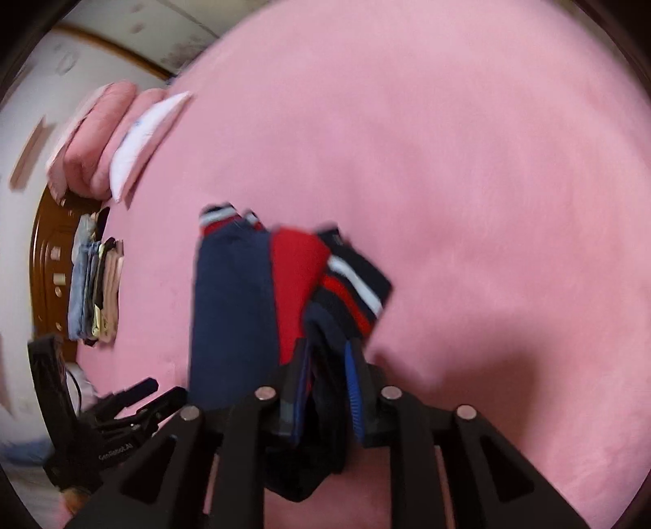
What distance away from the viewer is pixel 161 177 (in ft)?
1.505

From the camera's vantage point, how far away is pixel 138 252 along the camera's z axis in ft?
1.484

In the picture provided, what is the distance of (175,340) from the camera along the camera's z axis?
11.53 inches

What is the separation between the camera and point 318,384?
134 mm

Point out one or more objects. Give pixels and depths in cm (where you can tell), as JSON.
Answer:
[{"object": "garment", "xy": [232, 305]}, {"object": "striped cuff", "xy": [354, 293], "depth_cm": 14.7}, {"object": "wooden headboard", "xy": [49, 252]}]

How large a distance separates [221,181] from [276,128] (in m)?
0.102

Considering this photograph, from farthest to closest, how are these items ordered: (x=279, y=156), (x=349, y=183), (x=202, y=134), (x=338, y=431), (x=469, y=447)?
(x=202, y=134), (x=279, y=156), (x=349, y=183), (x=338, y=431), (x=469, y=447)

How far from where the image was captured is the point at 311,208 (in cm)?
20.4

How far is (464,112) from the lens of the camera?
0.141m

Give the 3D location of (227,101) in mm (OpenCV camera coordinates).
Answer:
(-187, -341, 365)

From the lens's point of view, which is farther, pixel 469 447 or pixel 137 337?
pixel 137 337

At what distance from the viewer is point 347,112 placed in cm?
20.3

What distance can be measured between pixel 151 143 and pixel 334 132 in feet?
2.341

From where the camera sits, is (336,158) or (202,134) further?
(202,134)

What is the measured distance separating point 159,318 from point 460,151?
433 mm

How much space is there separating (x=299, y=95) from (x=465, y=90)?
197mm

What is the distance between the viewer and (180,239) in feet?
1.069

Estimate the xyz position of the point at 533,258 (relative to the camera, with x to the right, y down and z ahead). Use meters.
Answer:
(0.123, -0.013, 0.110)
